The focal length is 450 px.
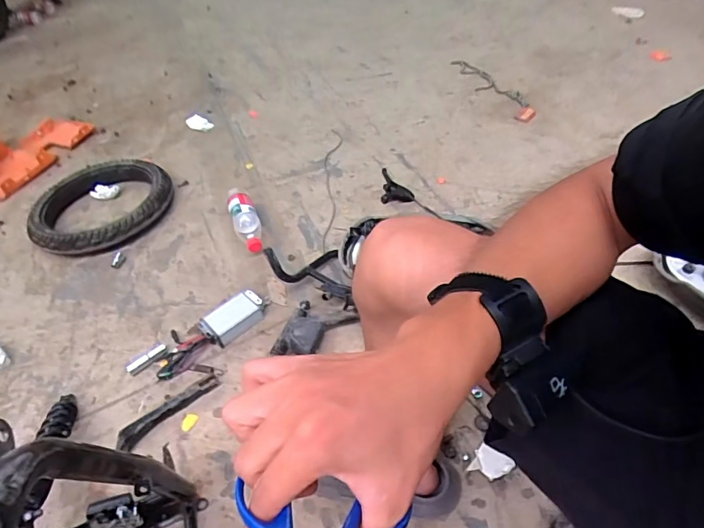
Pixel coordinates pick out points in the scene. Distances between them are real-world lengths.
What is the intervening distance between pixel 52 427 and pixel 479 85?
1.468 metres

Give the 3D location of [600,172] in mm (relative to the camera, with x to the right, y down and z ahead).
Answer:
(194, -71, 351)

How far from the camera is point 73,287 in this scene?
3.390 ft

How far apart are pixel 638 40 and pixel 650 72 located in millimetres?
232

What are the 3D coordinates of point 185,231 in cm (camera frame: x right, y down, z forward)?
(-42.3, -8.3, 114.8)

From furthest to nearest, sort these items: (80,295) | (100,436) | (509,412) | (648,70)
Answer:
(648,70) → (80,295) → (100,436) → (509,412)

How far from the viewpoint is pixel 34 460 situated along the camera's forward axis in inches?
13.12

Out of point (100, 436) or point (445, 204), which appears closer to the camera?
point (100, 436)

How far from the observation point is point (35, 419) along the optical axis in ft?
2.701

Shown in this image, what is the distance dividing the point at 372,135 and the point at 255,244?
54.0 centimetres

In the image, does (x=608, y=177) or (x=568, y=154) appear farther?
(x=568, y=154)

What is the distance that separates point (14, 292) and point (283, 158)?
2.398 ft

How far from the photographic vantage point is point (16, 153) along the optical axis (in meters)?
1.391

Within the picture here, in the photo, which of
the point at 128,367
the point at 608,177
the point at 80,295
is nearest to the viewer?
the point at 608,177

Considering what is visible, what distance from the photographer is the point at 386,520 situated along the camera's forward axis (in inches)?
9.17

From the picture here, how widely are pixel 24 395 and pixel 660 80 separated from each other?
6.211 ft

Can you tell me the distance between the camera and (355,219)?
113.9 cm

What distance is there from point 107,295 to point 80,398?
24.2 centimetres

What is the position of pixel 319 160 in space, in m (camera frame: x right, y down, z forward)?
(-0.094, -0.295, 1.293)

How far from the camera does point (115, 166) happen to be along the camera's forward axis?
1.216 metres

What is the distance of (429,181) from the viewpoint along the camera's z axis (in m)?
1.209

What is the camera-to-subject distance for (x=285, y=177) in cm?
124.9

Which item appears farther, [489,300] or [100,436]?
[100,436]
